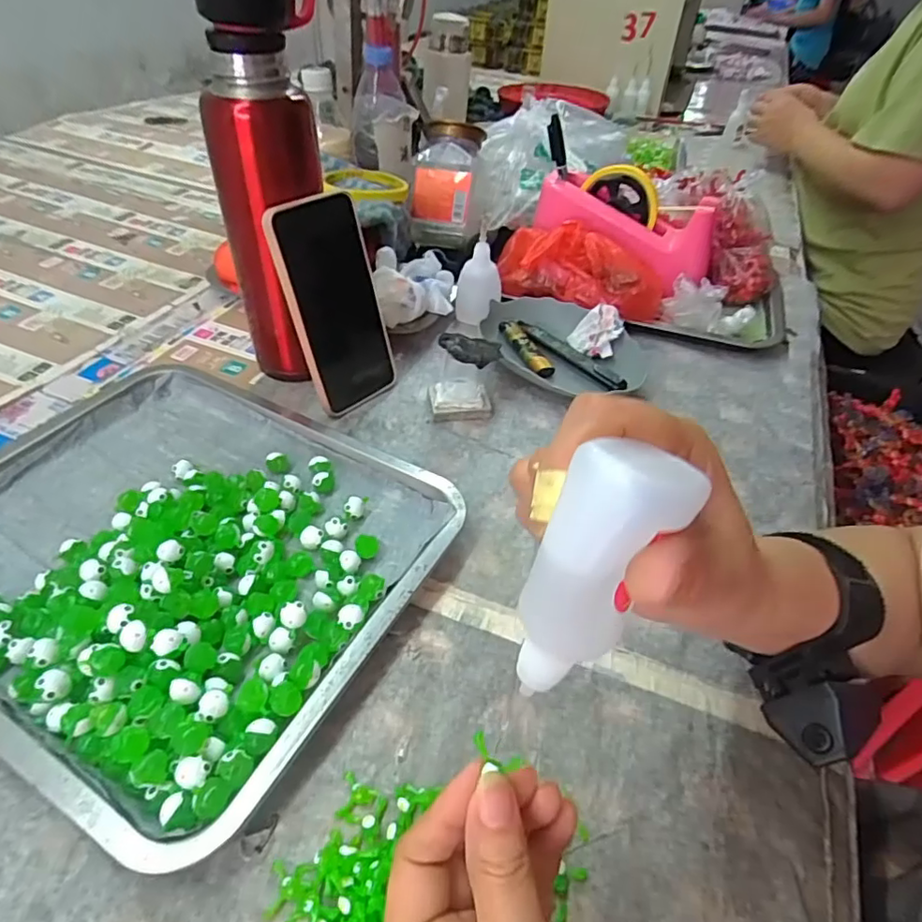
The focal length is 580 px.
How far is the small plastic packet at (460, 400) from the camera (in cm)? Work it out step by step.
Edge pixels: (429, 402), (489, 398)
True span ~ 5.2 cm
Span in pixels = sqrt((489 - 429)**2 + (402 - 398)**2) = 60 px
Depth = focal length * true span / span in pixels = 580 * 5.2 / 60 = 50.3 cm
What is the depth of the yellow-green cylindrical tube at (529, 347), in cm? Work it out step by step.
Edge pixels: (502, 322), (550, 377)
True span ~ 7.0 cm
Span in pixels = sqrt((550 - 502)**2 + (377 - 322)**2) = 73 px
Depth = focal length * true span / span in pixels = 580 * 7.0 / 73 = 55.6 cm
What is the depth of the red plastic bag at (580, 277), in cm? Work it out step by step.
Edge pixels: (499, 255), (662, 290)
True span ~ 17.1 cm
Span in pixels = sqrt((662 - 499)**2 + (290 - 255)**2) = 167 px
Depth = focal length * true span / span in pixels = 580 * 17.1 / 167 = 59.4 cm
